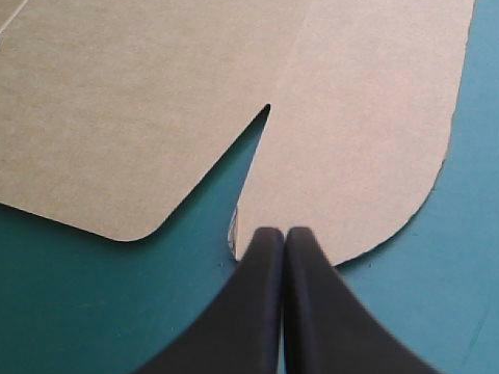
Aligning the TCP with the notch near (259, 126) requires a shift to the left.
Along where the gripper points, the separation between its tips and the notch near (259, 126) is 6.6 inches.
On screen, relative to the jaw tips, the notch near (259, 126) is higher.
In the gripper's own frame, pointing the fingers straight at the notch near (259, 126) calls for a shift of 0.5 inches to the left and 1.1 inches down.
